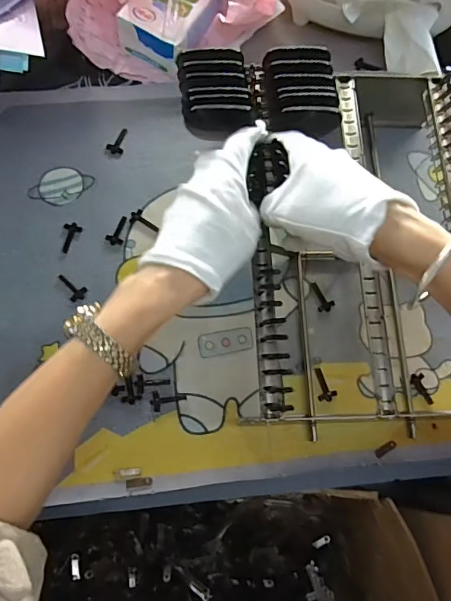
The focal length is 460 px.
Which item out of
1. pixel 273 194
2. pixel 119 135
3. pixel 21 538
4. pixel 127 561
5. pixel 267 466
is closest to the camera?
pixel 21 538

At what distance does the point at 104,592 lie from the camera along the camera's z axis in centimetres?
40.0

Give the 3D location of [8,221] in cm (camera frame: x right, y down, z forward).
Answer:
(-19.9, -7.1, 42.2)

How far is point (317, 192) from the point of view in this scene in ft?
1.010

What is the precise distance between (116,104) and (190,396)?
0.303m

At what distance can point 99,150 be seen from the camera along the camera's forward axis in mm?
454

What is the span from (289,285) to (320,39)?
0.302 m

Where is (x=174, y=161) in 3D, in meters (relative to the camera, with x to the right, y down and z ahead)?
(-0.050, -0.135, 0.458)

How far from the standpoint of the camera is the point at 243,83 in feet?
1.231

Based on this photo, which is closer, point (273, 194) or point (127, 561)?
point (273, 194)

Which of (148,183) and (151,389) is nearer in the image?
(151,389)

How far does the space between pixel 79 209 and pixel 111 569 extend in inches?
13.07

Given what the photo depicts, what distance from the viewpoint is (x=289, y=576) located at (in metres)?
0.443

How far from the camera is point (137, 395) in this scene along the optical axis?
1.257ft

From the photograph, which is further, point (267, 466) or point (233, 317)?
point (233, 317)

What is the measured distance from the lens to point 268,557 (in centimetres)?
44.6

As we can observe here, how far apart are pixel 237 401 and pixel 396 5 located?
1.361 feet

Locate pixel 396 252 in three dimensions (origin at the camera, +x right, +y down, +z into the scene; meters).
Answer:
(0.102, -0.028, 0.280)

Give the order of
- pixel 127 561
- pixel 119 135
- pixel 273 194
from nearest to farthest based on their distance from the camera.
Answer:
pixel 273 194 < pixel 127 561 < pixel 119 135

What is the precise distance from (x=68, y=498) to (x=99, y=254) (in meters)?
0.207

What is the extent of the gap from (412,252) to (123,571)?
36.6cm

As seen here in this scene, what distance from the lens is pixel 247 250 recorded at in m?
0.331

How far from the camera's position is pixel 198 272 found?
0.992 ft
